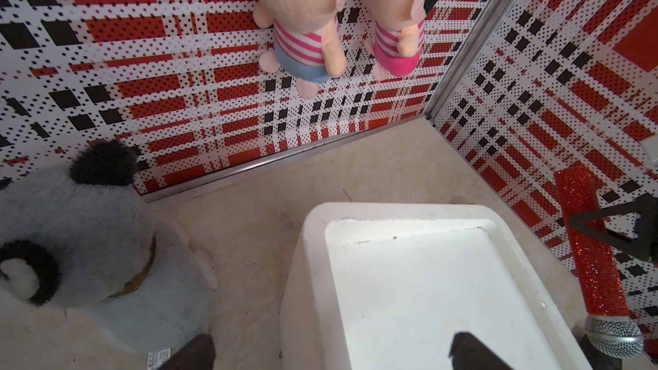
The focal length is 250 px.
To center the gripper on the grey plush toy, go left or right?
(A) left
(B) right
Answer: (A)
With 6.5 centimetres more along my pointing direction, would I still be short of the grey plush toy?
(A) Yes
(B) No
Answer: (A)
